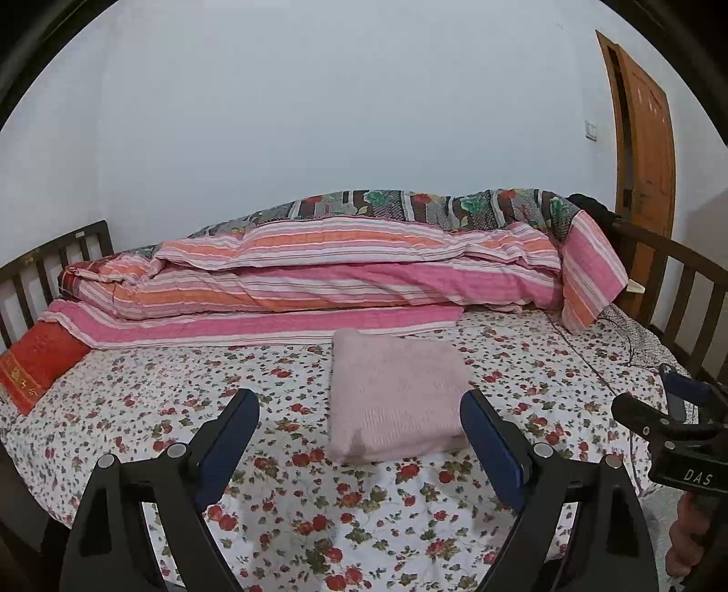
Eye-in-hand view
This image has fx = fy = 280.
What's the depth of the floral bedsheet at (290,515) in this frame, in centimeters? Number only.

24.8

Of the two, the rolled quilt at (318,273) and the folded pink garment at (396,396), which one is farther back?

rolled quilt

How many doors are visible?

There is one door visible.

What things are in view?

Bed, blankets, folded pink cloth, red cushion, door, grippers, hand

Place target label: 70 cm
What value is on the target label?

70 cm

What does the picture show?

A bed with a floral sheet, bunched-up striped blankets along the far side and a folded pink cloth in the middle, seen between gripper jaws.

